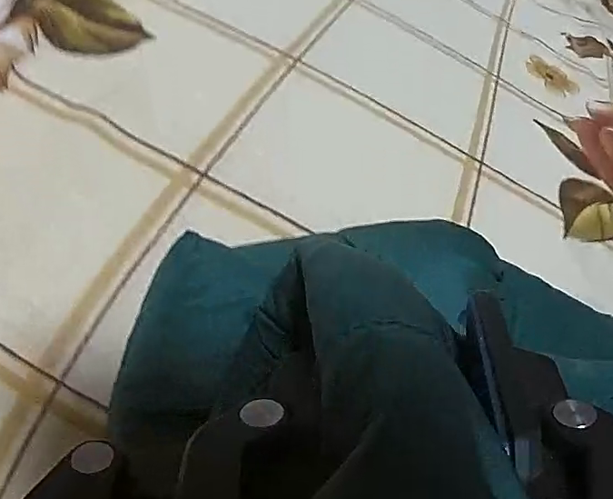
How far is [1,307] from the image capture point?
153 mm

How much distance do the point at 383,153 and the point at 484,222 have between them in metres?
0.057

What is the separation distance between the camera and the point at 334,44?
29.1 cm

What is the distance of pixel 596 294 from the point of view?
249 mm

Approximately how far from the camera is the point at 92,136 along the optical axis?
0.200 meters

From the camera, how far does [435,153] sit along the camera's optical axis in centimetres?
26.9

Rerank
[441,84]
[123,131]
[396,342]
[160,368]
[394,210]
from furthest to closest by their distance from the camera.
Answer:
[441,84]
[394,210]
[123,131]
[160,368]
[396,342]

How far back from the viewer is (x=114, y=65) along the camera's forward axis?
0.226m

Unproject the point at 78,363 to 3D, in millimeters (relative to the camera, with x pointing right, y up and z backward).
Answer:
(-68, -34, -153)

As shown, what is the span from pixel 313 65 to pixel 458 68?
0.108 meters

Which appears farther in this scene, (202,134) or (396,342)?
(202,134)

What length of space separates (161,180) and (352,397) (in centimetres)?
13.5

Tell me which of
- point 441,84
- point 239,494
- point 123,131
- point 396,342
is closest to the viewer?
point 239,494

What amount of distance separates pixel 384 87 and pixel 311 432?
0.232m

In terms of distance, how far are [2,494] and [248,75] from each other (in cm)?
20.0

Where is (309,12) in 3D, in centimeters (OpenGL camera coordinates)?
(-0.2, 13.5, -30.2)

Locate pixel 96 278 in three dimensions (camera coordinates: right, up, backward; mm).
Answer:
(-67, -11, -170)

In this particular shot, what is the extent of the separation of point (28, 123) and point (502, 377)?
0.187 meters

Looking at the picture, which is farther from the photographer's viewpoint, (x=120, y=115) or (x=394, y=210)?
(x=394, y=210)

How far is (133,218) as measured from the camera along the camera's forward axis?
0.187 meters

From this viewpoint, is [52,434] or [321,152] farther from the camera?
[321,152]

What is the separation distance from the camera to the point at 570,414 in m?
0.079

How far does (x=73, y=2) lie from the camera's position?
0.779 feet
